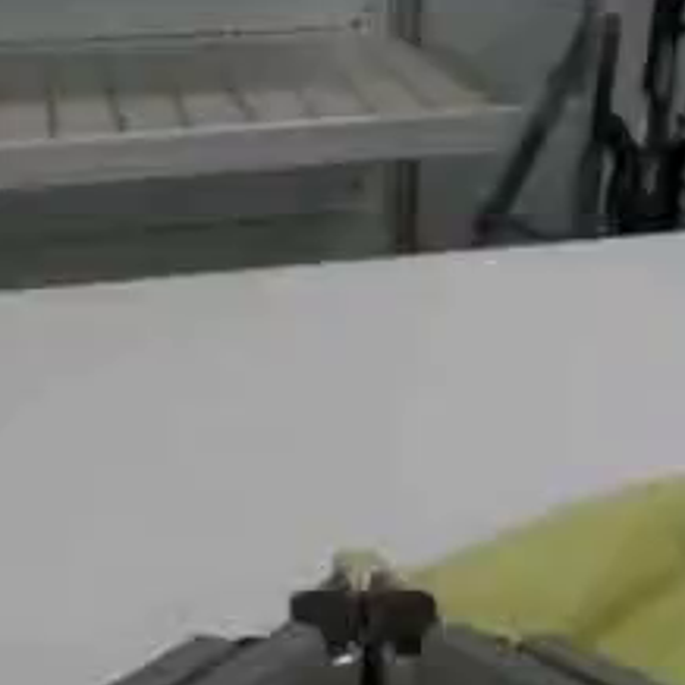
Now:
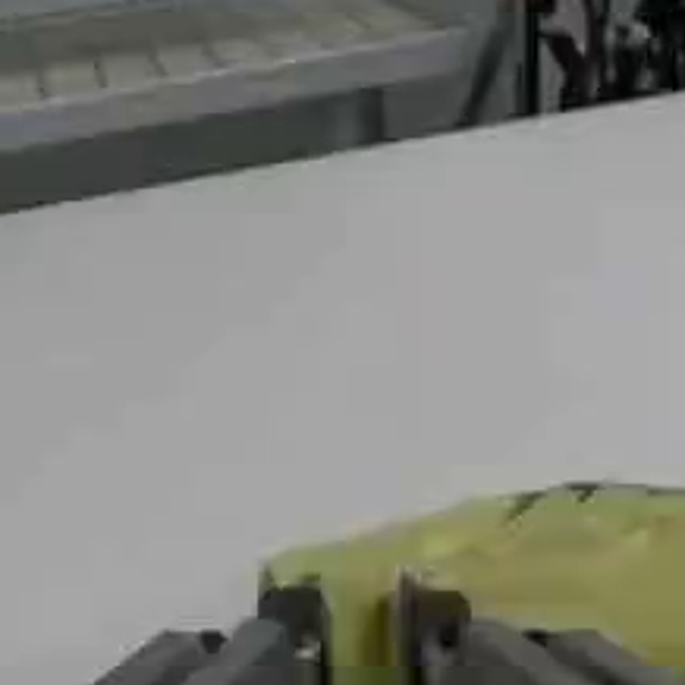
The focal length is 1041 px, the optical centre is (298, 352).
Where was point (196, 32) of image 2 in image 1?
[227, 77]
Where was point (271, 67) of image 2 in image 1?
[308, 126]
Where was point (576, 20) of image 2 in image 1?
[635, 105]
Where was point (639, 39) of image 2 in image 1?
out of view
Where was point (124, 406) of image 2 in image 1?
[107, 617]
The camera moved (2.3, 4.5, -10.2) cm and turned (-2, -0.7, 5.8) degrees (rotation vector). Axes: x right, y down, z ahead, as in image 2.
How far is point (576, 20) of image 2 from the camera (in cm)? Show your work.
Match in image 1: (635, 105)
Lens distortion: small
Corrected for the turn = (635, 105) rotated by (2, 0.7, -5.8) degrees = (623, 31)
Shift in x = 623 − 576 = 47 px
Pixels from centre = 623 − 298 = 325 px
Depth = (focal length × move right − pixels from centre × move ahead) ÷ shift = (1041 × 2.3 − 325 × (-10.2)) ÷ 47 = (2394.3 − (-3315)) ÷ 47 = 5709.3 ÷ 47 = 121.5 cm
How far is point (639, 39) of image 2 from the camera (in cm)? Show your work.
Match in image 1: out of view, so can't triangulate
Depth by eye ≈ 116.4 cm
